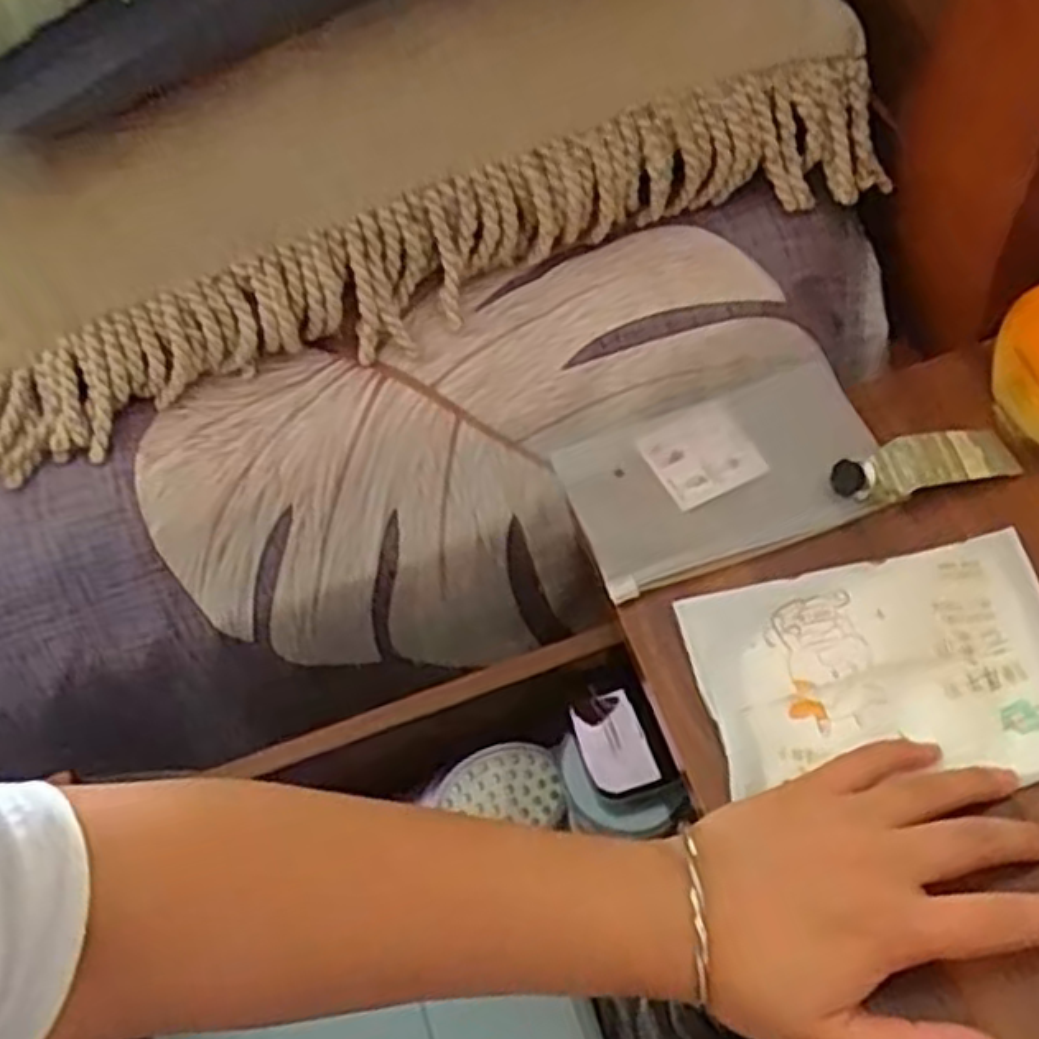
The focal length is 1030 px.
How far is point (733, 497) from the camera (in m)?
0.49
